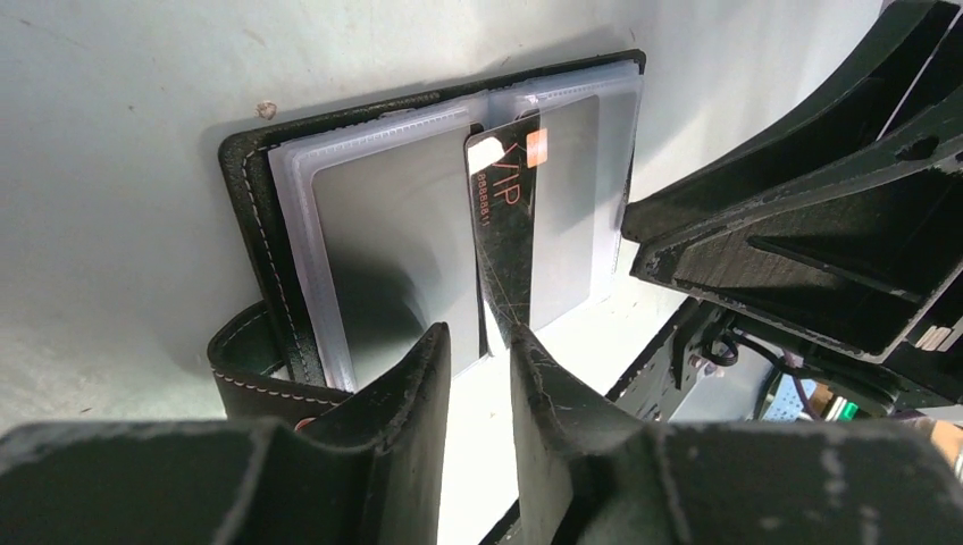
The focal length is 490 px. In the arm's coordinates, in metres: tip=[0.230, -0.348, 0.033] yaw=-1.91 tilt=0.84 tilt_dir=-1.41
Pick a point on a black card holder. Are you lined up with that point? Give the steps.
Black card holder: pixel (262, 343)
Spot straight below the gripper: (452, 316)
Offset right in the picture ≈ -0.056 m
Offset up in the picture ≈ 0.014 m (as if seen from straight overhead; perspective puts the point's pixel below the landing spot)
Picture right, in the arm's axes = (cos(yaw), sin(yaw)) = (cos(-1.91), sin(-1.91)) = (-0.333, -0.943)
Picture up, in the arm's axes = (-sin(yaw), cos(yaw)) = (0.943, -0.333)
Move = offset right × picture right + offset up × picture up = -0.056 × (-0.333, -0.943) + 0.014 × (0.943, -0.333) = (0.032, 0.048) m
Target = tip + move = (0.230, -0.348) + (0.032, 0.048) = (0.262, -0.300) m
Distance to move = √(0.032² + 0.048²) = 0.058 m
Lined up (within 0.02 m)? 0.058 ≥ 0.02, so no
